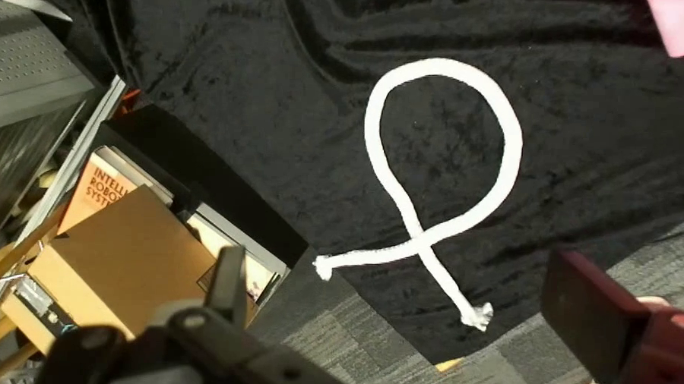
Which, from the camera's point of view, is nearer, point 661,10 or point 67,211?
point 661,10

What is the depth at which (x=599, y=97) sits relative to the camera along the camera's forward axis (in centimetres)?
46.9

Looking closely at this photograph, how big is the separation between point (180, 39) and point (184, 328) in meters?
0.500

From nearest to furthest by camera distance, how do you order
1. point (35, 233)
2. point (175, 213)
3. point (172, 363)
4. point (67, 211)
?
point (172, 363) < point (175, 213) < point (67, 211) < point (35, 233)

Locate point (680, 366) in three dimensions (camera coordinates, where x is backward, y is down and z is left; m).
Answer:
(-0.099, 0.029, -0.056)

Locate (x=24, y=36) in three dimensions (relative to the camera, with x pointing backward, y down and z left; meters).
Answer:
(-1.387, -0.409, 0.828)

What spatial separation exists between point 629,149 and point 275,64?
12.42 inches

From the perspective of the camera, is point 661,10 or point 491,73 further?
point 491,73

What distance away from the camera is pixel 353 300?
168.2 centimetres

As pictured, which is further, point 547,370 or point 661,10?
point 547,370

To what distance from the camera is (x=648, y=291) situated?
1.422 m

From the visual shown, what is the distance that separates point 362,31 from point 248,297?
0.702 metres

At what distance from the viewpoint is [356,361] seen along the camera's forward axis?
176.6cm

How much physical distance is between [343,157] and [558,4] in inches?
8.84

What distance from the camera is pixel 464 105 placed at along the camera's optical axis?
50.1cm

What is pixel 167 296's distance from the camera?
3.035 feet

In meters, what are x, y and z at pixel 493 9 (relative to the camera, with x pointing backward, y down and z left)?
(-0.466, -0.149, -0.122)

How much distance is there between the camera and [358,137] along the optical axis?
0.538m

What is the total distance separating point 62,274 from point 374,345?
42.90 inches

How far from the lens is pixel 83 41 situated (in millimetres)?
1506

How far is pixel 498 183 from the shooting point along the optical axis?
51.2 centimetres

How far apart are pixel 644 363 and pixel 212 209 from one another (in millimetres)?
1047

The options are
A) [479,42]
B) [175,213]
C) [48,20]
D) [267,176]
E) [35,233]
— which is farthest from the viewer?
[35,233]
